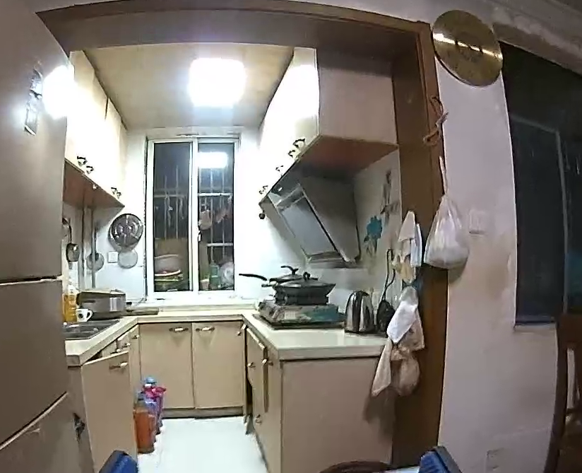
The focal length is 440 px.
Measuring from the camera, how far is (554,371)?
1647mm

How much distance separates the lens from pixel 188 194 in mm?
3642

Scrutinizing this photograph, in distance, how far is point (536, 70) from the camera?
186.5 centimetres

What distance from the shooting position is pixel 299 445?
1.659 meters

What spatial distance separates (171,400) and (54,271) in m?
2.173

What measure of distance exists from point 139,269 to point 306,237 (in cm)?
146.7

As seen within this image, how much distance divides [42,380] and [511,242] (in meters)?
1.719

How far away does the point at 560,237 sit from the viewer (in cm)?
179.1

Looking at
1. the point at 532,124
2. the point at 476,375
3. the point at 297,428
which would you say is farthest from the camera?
the point at 532,124

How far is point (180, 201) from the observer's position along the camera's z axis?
11.901 feet

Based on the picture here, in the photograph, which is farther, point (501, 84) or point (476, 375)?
point (501, 84)

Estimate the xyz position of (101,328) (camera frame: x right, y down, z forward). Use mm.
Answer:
(-1125, 506, 2367)

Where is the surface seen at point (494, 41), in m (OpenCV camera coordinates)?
(0.878, -0.907, 1.641)

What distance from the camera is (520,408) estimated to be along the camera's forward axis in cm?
158.5

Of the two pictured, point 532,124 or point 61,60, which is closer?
point 61,60

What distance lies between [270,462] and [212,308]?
1519 millimetres

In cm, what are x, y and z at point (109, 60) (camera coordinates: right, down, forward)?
(-100.9, -106.9, 223.1)

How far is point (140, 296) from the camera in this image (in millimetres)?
3361

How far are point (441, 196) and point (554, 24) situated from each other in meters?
1.355

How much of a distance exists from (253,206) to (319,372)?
86.45 inches

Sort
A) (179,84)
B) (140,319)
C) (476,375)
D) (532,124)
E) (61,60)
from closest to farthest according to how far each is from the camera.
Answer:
(61,60), (476,375), (532,124), (179,84), (140,319)

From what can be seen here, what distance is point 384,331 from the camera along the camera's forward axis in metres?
1.970
